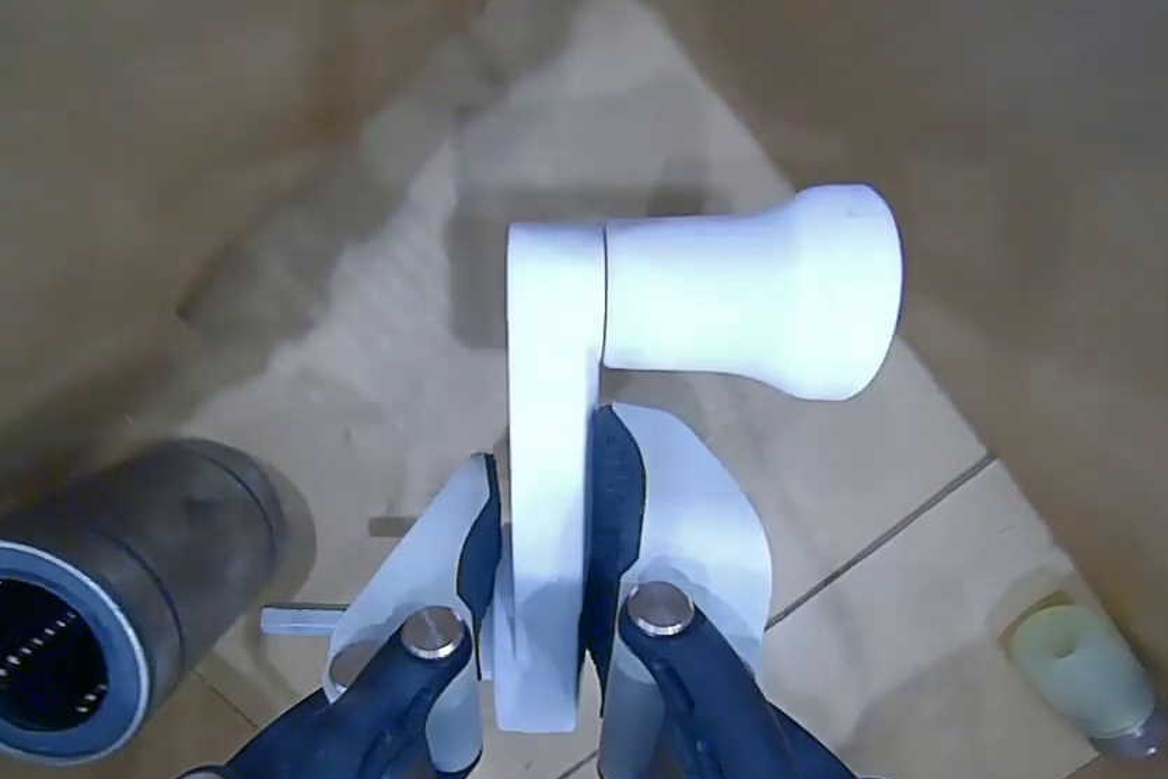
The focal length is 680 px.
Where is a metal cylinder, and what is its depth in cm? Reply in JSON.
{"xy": [48, 631], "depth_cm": 15.2}
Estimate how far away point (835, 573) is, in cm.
19.4
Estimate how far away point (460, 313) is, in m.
0.175
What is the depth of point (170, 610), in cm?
14.0
